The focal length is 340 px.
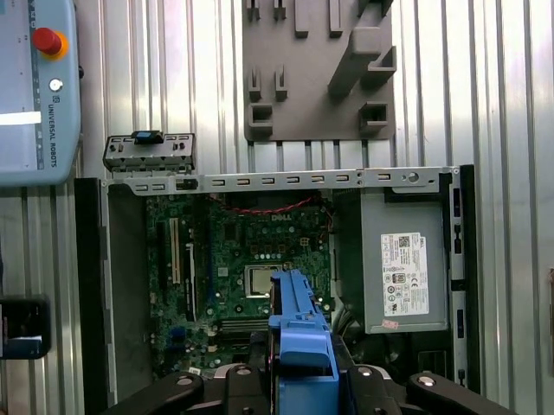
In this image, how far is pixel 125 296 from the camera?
1.163 feet

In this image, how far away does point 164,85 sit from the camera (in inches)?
18.61

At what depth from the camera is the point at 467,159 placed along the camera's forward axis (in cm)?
48.3

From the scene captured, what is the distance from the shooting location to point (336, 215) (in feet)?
1.50

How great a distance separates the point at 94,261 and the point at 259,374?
250 mm

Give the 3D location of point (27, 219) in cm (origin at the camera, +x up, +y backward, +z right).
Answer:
(-1.0, -47.0, -34.7)

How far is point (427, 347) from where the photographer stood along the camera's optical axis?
324 mm

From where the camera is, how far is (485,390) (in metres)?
0.48

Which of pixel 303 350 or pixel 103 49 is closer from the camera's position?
pixel 303 350

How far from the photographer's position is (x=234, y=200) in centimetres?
45.2

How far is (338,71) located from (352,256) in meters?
0.22

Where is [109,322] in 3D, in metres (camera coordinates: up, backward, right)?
(-0.101, -0.308, -0.152)

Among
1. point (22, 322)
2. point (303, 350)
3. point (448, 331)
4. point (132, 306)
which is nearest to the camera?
point (303, 350)

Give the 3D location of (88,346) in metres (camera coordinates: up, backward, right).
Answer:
(-0.120, -0.302, -0.168)

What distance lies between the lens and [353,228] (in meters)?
0.35

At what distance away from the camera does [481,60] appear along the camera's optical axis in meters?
0.48

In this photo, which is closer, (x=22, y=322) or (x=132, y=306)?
(x=132, y=306)

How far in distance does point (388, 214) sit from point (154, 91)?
1.171 ft

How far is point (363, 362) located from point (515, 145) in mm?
375

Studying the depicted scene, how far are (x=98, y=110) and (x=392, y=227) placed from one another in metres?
0.42

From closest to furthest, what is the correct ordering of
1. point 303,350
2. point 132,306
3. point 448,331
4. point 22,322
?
point 303,350, point 448,331, point 132,306, point 22,322

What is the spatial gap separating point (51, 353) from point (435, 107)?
64.0 centimetres

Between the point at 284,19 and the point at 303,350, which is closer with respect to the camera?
the point at 303,350
